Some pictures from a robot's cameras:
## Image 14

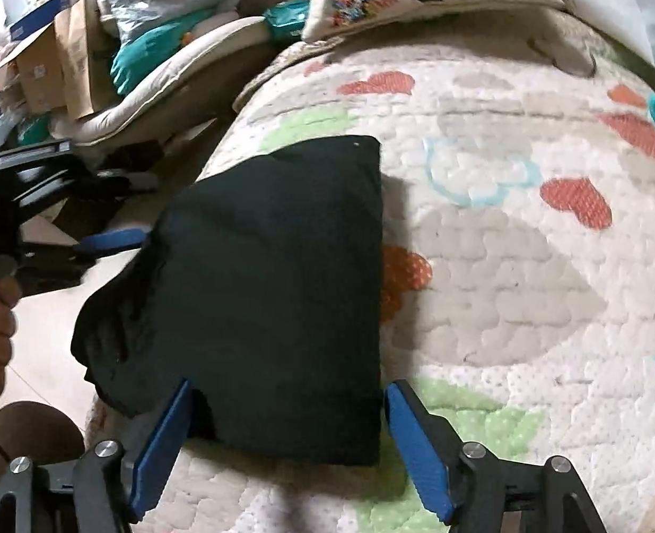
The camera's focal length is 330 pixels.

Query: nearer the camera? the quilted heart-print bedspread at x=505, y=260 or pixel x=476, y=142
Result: quilted heart-print bedspread at x=505, y=260
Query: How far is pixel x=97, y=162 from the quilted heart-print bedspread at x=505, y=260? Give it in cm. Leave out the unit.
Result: 130.5
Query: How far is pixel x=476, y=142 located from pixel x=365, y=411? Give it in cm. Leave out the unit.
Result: 24.3
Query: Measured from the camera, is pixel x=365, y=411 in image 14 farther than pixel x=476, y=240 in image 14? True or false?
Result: False.
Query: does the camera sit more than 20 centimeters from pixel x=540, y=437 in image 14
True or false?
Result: False.
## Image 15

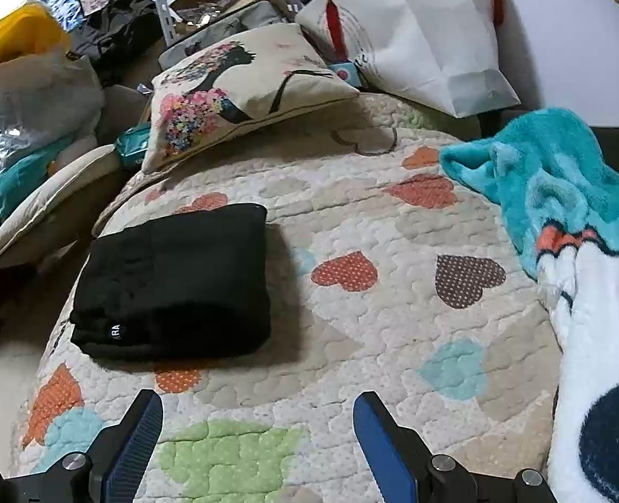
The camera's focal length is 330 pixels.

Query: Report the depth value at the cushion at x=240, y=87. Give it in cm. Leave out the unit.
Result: 49.9
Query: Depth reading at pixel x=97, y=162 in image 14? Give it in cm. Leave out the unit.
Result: 96.5
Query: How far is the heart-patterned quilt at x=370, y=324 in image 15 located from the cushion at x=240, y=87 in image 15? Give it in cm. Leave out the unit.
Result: 43.5
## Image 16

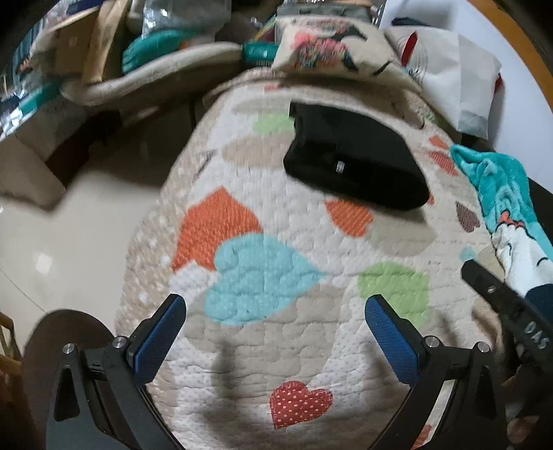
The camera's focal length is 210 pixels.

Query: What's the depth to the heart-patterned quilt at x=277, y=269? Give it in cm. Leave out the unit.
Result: 18.3
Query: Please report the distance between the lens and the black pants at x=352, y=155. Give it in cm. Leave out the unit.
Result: 20.9
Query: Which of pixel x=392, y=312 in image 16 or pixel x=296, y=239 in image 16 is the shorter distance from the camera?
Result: pixel x=392, y=312 in image 16
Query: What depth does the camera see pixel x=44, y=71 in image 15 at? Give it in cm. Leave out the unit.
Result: 61.1
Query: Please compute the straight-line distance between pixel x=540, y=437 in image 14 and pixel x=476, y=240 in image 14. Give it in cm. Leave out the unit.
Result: 12.2
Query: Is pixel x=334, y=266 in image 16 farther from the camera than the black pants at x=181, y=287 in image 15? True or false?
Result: False.
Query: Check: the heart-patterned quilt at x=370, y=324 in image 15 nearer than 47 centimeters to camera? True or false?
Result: True.
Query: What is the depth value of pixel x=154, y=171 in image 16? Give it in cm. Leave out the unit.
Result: 73.8
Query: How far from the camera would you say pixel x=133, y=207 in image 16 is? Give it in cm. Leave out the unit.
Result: 63.0
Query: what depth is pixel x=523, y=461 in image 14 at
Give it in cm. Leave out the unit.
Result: 10.7
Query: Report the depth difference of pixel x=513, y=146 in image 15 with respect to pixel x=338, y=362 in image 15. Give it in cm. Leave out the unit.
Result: 8.1
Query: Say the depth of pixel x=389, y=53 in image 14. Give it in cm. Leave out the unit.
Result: 38.6
